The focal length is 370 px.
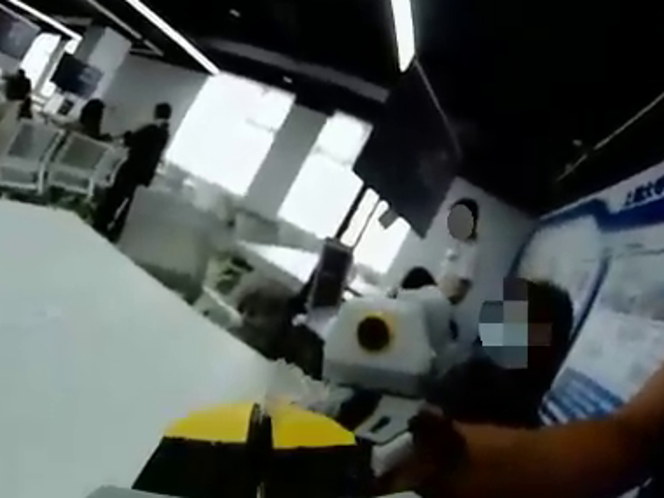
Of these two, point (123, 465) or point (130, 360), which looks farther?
point (130, 360)

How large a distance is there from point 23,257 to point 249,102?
4.991 m

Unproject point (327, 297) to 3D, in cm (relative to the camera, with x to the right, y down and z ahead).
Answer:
(-1.2, 14.9, 112.8)

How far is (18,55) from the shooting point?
199.2 cm

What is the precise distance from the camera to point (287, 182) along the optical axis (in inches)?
193.78

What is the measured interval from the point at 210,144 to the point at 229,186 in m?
0.744

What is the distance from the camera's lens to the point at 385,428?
0.231 meters

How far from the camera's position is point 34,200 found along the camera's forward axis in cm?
213.4

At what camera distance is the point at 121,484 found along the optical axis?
31.8 centimetres

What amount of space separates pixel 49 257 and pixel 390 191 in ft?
2.982

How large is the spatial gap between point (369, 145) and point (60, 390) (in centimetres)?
78.5

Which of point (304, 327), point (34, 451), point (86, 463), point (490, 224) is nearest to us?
point (34, 451)

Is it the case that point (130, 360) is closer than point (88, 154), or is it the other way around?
point (130, 360)

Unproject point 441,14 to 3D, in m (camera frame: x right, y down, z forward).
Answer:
(0.904, -1.706, 2.293)

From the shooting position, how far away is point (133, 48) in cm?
508.3

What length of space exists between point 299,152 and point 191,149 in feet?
5.425

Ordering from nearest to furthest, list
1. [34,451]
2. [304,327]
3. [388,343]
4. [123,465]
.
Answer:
1. [388,343]
2. [34,451]
3. [123,465]
4. [304,327]

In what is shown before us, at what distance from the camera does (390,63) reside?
11.333ft

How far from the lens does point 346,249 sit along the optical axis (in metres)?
1.181

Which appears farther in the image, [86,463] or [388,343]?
[86,463]

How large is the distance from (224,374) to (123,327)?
23.2cm

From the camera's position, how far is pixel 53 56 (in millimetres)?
4213

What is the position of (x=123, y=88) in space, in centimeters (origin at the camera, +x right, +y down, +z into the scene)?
(-346.1, -275.9, 513.5)
